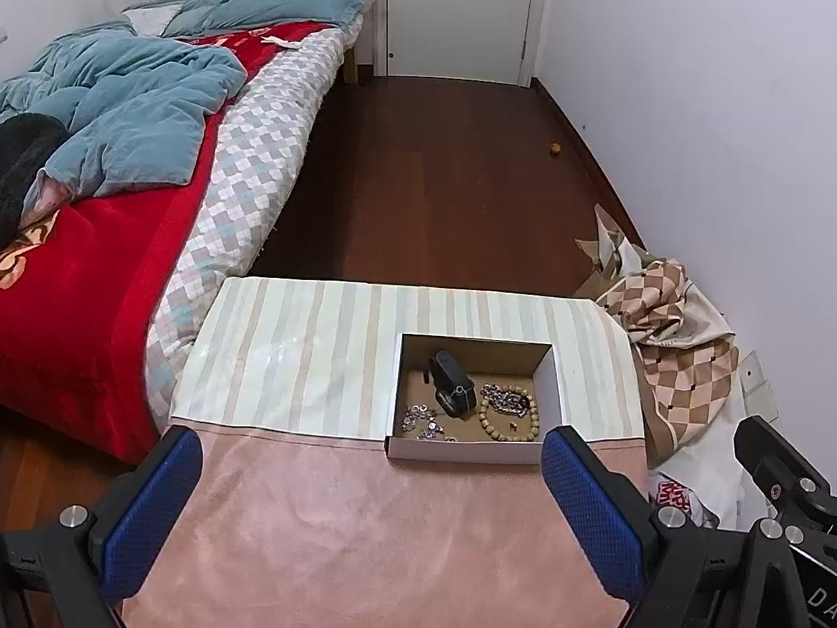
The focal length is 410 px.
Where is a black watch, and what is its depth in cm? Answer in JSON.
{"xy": [448, 382], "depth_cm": 43.2}
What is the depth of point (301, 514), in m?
0.383
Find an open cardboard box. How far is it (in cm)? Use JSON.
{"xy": [470, 446], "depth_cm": 36.6}
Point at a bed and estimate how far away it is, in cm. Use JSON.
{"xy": [96, 226], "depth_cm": 58.9}
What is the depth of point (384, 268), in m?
1.193
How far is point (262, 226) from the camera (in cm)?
68.7
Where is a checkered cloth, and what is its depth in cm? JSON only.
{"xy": [662, 341], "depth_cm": 73.7}
